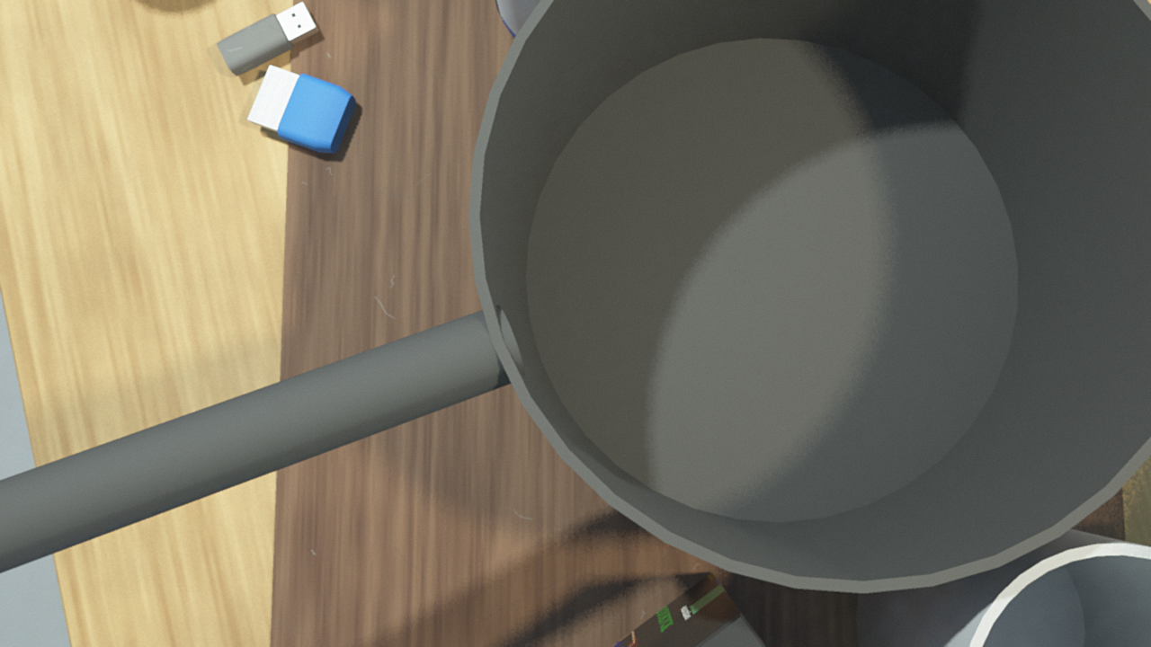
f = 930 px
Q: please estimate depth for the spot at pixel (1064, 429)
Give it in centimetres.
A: 28.0
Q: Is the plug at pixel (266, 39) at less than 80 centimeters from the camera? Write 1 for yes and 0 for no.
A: 1
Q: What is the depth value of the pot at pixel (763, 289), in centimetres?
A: 35.6
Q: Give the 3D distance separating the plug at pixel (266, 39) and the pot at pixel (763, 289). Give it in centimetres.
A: 21.8
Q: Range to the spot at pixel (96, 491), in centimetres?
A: 22.5
